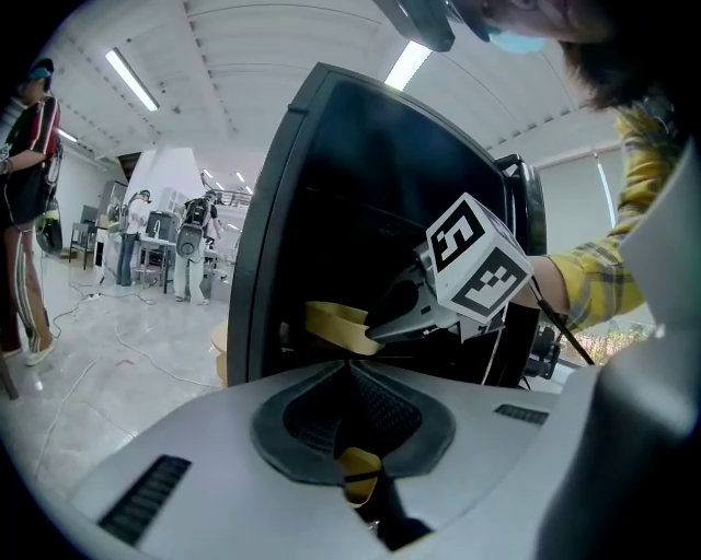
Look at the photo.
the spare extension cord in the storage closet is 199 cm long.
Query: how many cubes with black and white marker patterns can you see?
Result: there's one cube with marker patterns.
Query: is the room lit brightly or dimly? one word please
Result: brightly
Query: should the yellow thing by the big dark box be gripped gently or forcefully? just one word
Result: gently
Query: If you measured from the camera, would the spot at pixel (273,208) or the yellow container at pixel (331,326) be closer? Return JSON.
Result: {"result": "spot at pixel (273,208)"}
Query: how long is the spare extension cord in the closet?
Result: 199 cm long
